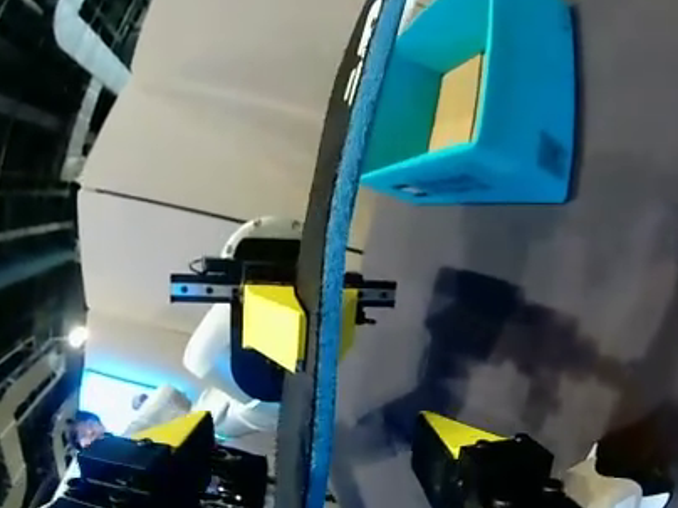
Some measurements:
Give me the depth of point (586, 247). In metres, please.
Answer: Approximately 0.29 m.
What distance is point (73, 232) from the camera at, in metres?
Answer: Approximately 4.79 m.
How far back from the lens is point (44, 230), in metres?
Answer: Approximately 4.09 m.
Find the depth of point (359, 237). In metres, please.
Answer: Approximately 1.68 m.
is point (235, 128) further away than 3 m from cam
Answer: No.
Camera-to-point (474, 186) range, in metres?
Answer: Approximately 0.41 m.
